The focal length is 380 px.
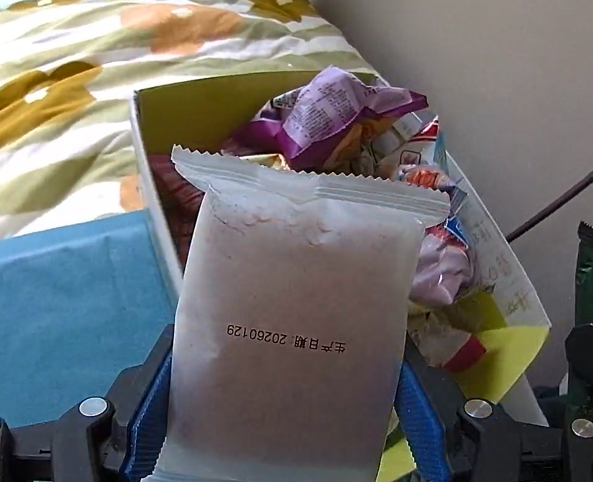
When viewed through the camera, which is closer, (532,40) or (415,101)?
(415,101)

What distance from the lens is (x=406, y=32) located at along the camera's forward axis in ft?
3.127

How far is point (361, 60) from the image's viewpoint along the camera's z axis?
3.144 ft

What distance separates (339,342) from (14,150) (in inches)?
27.26

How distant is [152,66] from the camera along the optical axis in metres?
0.733

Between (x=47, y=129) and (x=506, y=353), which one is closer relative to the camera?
(x=506, y=353)

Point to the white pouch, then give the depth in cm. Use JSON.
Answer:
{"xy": [291, 335], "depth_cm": 9.5}

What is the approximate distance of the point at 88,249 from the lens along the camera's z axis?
0.333 meters

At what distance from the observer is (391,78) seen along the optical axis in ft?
3.456

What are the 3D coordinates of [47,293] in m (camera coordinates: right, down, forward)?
(-0.227, 0.048, 0.298)

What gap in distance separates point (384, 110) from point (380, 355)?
0.771ft

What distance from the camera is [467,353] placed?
282 mm

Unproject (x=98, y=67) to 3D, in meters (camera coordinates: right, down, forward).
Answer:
(-0.423, -0.374, 0.689)

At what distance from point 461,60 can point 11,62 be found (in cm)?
106.8

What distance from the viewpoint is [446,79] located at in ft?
2.893

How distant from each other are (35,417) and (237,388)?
27.2 centimetres

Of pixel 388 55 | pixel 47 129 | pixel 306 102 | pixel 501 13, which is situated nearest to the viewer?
pixel 306 102

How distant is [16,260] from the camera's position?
0.302 m
